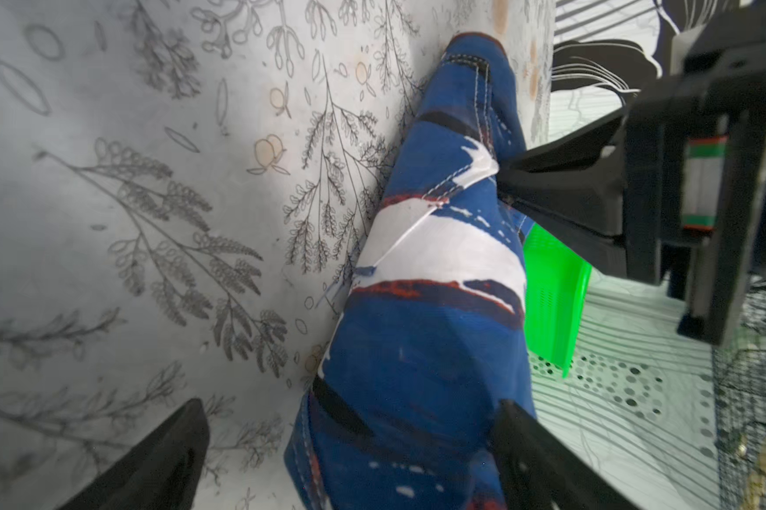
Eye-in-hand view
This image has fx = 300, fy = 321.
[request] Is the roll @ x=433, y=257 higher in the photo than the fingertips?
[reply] Yes.
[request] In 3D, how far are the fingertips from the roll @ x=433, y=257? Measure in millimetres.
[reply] Approximately 64 millimetres.
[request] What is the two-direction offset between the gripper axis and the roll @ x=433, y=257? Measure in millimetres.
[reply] Right 34 millimetres / up 29 millimetres.
